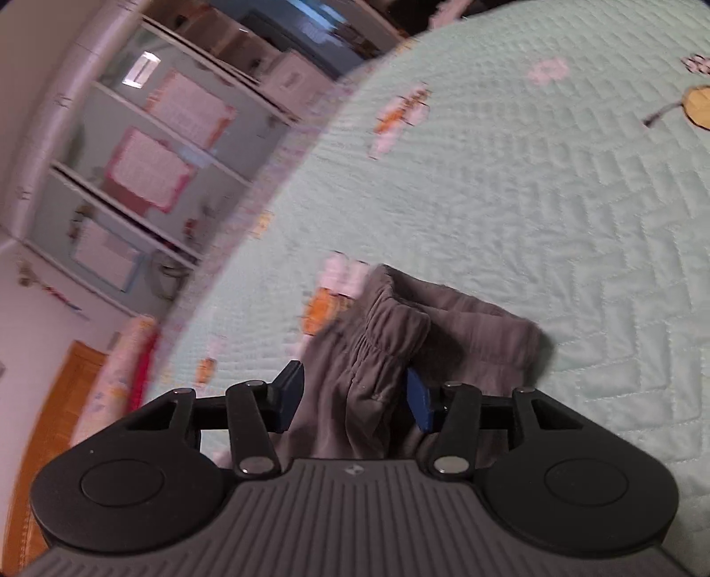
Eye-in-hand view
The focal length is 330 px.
Tell me how far into the scene point (102,200) sits, measured from the camera. Report lengths in m. Just the number. -> 1.91
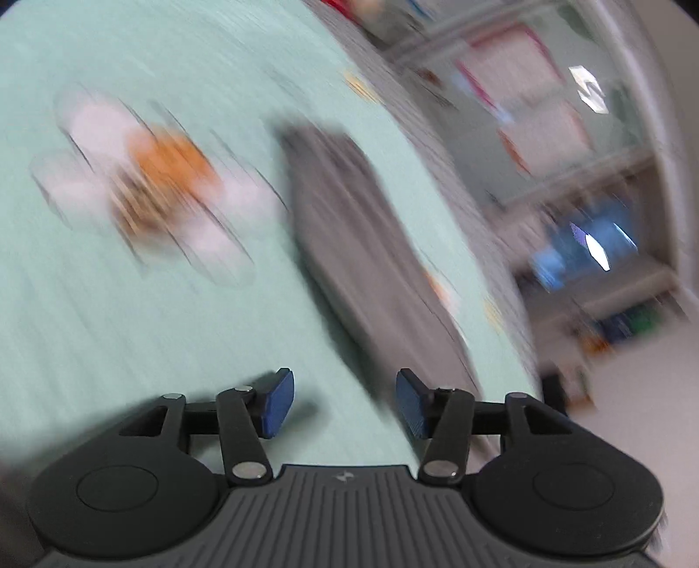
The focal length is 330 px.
Tell me how far into the scene point (88,372) sits, measured from the camera. Report lengths in m. Just the number. -> 0.09
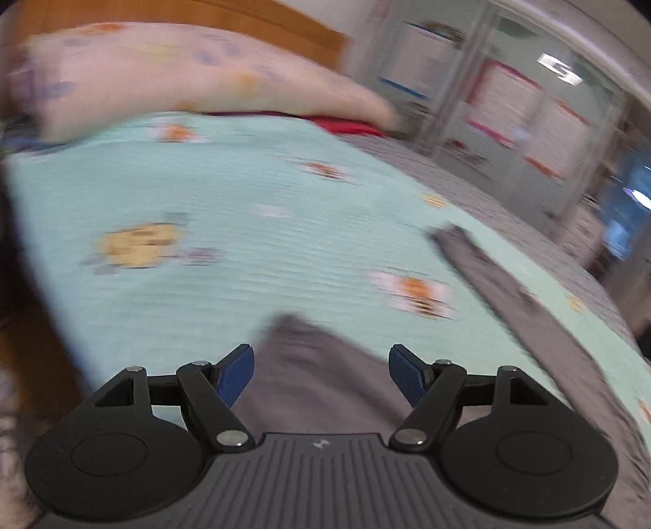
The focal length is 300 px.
Tell me how far into the scene point (560,162) sits, measured from the camera. Report lengths in m. Just the number. -> 1.71
